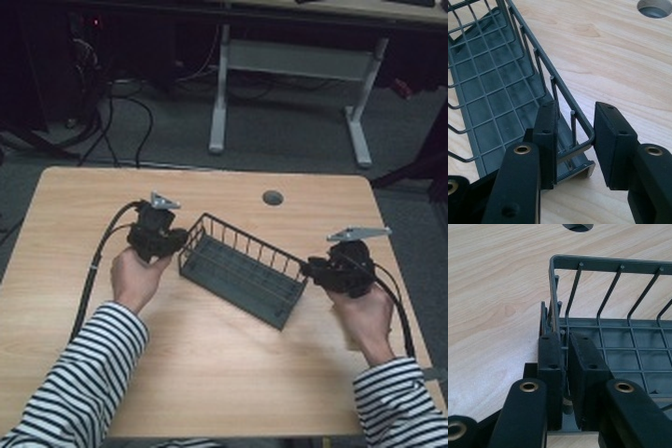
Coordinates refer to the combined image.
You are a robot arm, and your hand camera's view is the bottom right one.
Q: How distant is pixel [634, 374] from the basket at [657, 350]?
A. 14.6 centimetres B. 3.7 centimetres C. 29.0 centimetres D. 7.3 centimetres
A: B. 3.7 centimetres
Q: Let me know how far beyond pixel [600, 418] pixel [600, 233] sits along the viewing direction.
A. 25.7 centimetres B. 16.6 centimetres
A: A. 25.7 centimetres
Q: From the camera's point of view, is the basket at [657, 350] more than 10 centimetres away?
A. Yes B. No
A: A. Yes
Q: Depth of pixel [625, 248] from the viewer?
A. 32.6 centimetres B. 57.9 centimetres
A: A. 32.6 centimetres
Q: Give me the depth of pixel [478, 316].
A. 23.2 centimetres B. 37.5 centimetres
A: A. 23.2 centimetres
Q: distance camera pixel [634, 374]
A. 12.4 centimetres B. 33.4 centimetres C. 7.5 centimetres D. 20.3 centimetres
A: D. 20.3 centimetres
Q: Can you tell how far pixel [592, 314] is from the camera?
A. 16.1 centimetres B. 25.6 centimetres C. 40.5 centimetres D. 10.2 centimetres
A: B. 25.6 centimetres
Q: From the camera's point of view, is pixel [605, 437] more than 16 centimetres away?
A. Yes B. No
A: B. No
